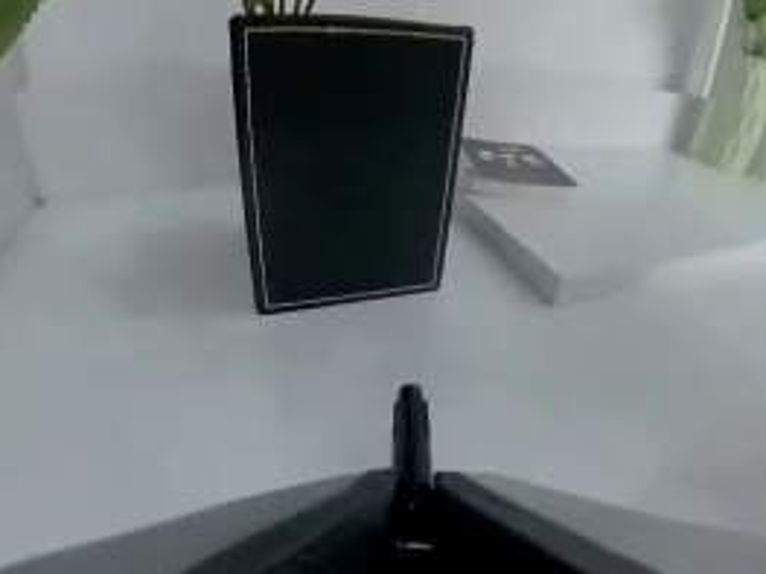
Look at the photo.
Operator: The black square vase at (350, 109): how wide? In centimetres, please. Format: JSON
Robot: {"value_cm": 8.4}
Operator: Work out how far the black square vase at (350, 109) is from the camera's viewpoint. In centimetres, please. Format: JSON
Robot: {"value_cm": 15.3}
